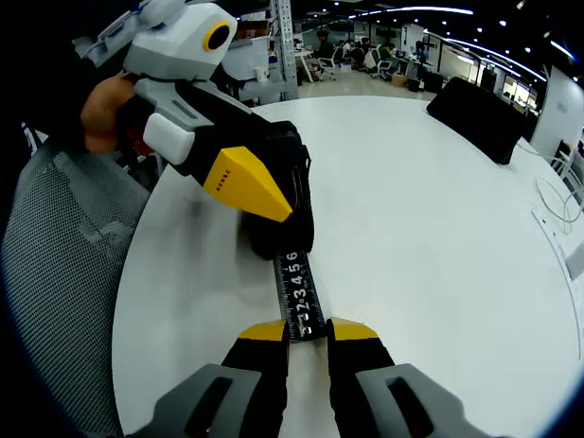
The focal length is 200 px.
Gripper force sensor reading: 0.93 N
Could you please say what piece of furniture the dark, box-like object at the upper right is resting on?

It is resting on the white table.

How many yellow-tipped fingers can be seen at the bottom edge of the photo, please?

There are two yellow-tipped fingers at the bottom edge.

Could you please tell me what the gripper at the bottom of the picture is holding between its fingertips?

It is holding the end of a black measuring tape with white markings.

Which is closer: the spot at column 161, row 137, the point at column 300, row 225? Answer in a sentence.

Measured from the camera, the closer of the spot at column 161, row 137 and the point at column 300, row 225 is the spot at column 161, row 137.

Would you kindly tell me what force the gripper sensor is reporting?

The gripper force sensor is reporting 0.93 N.

